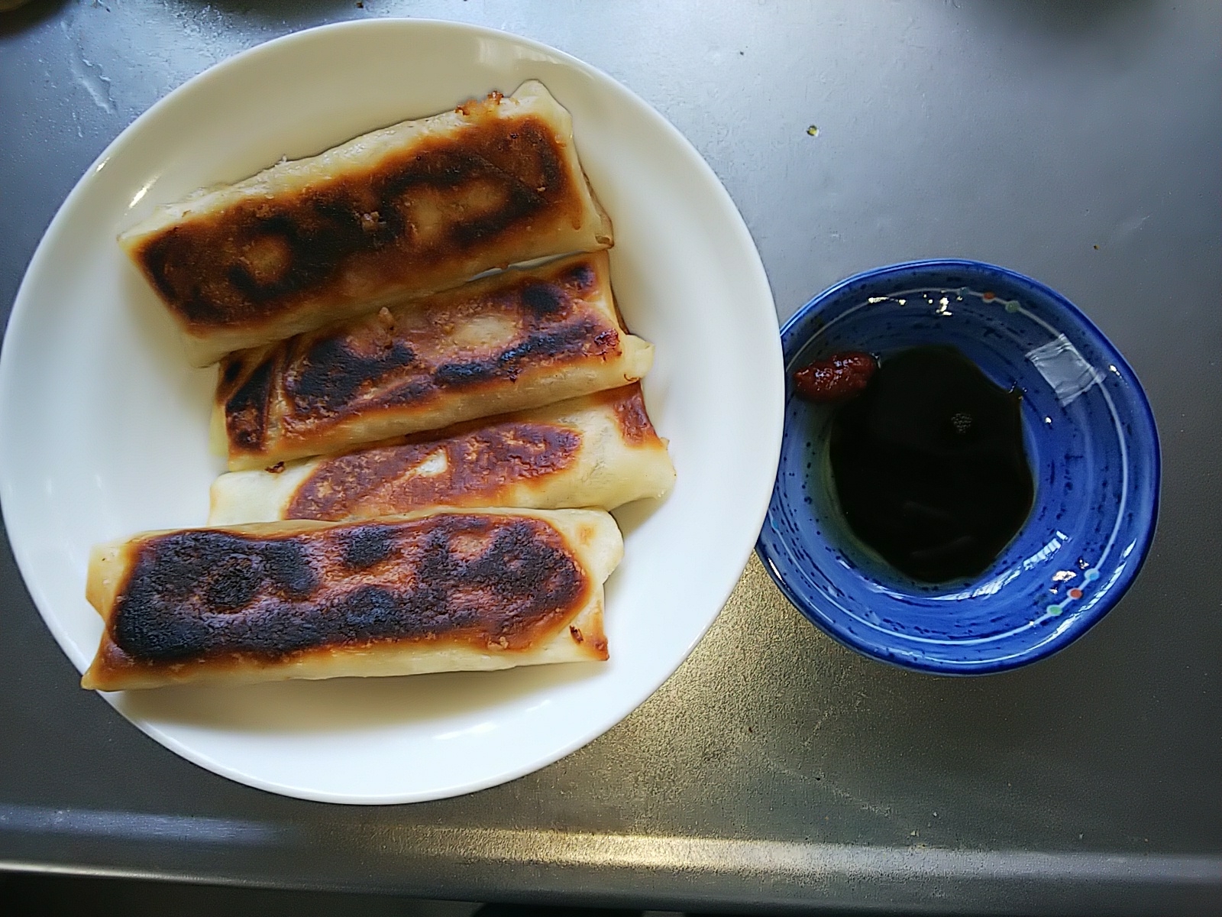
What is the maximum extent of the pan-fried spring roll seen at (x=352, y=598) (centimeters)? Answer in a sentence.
In the real world, the longest dimension of the pan-fried spring roll seen at (x=352, y=598) is about 12.7 centimeters.
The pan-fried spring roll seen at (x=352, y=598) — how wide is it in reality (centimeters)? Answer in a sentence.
The width of the pan-fried spring roll seen at (x=352, y=598) is 3.7 centimeters.
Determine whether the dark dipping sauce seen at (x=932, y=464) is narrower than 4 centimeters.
No
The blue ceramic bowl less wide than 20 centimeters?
Yes
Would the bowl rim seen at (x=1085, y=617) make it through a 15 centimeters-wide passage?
Yes
